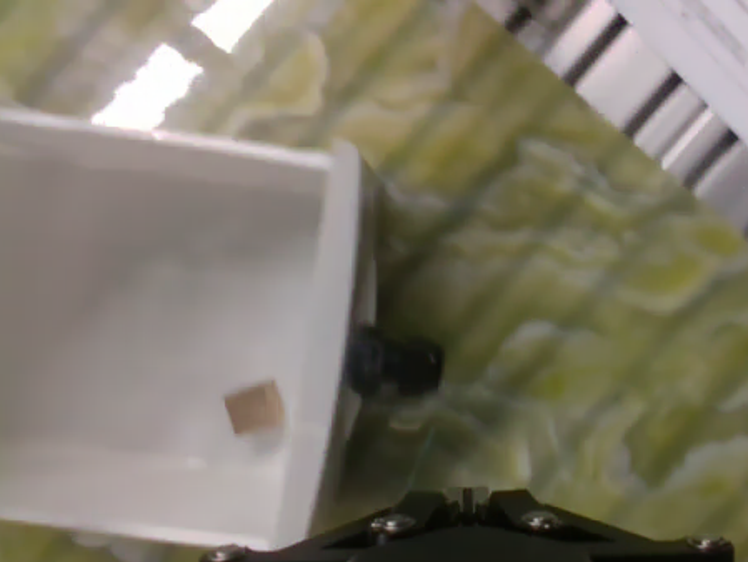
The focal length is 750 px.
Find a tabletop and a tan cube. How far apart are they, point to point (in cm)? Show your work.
Tabletop: pixel (645, 384), depth ≈ 37.3 cm
Tan cube: pixel (252, 409), depth ≈ 37.1 cm
Offset across the image ≈ 19.5 cm
Depth offset = 37.3 - 37.1 = 0.2 cm
Distance = √(offset across the image² + depth offset²) = √(19.5² + 0.2²) = 19.5 cm
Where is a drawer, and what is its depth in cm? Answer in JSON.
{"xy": [45, 484], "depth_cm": 32.9}
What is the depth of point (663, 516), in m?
0.37
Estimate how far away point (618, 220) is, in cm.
37.4
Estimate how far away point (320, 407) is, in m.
0.29
